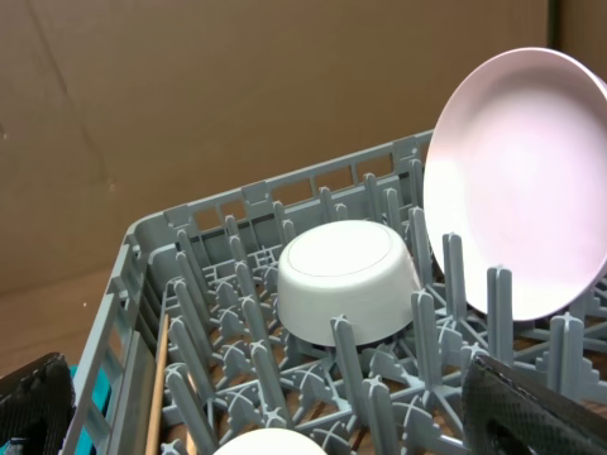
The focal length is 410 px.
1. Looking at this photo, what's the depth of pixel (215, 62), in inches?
20.5 in
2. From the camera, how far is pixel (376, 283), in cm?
28.0 cm
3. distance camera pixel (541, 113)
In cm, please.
29.2 cm
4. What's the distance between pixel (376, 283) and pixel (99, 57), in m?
0.446 m
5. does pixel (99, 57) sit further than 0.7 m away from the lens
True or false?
False
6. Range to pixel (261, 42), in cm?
52.2 cm
